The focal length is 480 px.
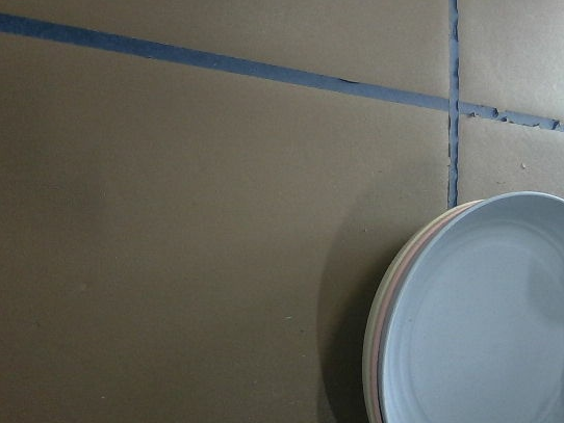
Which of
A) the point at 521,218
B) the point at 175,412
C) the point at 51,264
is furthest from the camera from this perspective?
the point at 521,218

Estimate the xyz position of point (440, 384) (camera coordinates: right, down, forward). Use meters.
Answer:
(0.114, 0.124, 0.347)

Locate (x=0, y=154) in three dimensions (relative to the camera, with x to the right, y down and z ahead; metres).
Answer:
(-0.145, -0.030, 0.254)

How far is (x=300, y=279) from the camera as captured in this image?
322 mm

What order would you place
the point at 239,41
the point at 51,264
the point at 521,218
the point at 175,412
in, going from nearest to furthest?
1. the point at 51,264
2. the point at 175,412
3. the point at 239,41
4. the point at 521,218

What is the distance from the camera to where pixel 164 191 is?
11.31 inches

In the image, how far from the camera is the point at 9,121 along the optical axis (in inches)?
10.07

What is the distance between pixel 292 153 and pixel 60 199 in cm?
14.2

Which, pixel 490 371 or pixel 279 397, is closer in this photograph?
pixel 279 397

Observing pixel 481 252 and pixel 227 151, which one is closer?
pixel 227 151

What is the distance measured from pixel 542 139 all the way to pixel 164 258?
344mm

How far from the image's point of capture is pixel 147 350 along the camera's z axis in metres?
0.281

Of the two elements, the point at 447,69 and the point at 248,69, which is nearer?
the point at 248,69

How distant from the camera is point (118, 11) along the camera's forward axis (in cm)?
27.9

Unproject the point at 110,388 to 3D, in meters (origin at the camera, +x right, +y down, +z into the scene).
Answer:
(-0.095, 0.098, 0.273)

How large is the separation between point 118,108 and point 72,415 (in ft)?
0.555

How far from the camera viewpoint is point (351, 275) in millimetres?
338

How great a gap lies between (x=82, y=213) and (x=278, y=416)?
174mm

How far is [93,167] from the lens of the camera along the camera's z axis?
0.272 metres

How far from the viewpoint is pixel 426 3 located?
37.2 centimetres

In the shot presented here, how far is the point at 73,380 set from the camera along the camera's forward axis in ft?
0.871

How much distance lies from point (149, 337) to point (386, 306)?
14.5cm

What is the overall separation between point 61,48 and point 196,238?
12.9 centimetres
